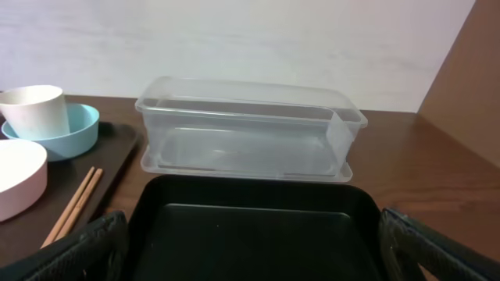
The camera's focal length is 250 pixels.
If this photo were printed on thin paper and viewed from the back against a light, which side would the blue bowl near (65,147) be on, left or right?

Right

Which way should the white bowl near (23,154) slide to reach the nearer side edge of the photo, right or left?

Left

